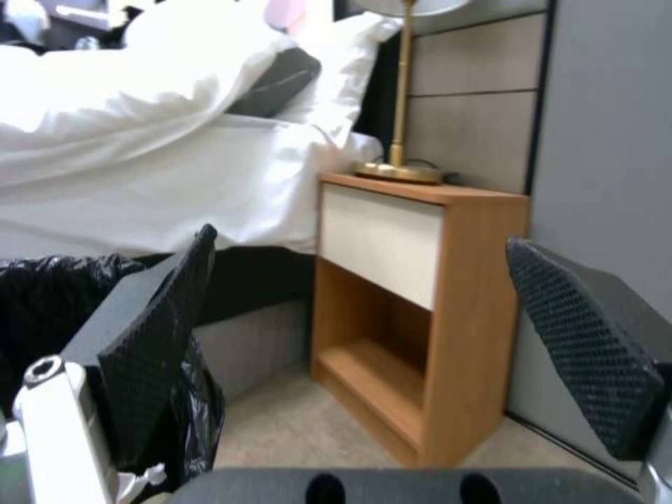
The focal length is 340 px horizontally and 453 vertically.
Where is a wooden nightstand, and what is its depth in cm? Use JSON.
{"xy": [414, 324], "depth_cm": 97.5}
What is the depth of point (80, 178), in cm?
49.6
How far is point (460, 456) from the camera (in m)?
0.696
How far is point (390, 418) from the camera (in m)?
0.693
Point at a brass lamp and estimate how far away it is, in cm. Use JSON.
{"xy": [393, 170], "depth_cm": 72.7}
